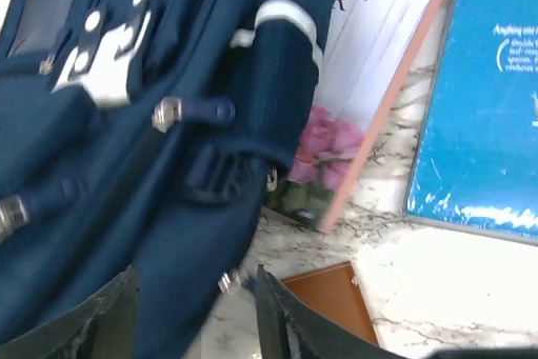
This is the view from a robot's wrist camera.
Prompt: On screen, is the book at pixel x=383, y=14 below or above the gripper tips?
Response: above

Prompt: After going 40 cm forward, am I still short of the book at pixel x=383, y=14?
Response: nope

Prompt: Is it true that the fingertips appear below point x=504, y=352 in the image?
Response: nope

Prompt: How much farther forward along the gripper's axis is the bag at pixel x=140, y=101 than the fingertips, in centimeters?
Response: 12.2 cm

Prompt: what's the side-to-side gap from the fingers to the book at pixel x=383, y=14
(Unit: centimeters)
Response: 13.8 cm to the right

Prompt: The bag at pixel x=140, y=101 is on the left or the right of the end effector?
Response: left

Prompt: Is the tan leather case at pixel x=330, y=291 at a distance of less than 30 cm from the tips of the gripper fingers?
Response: yep

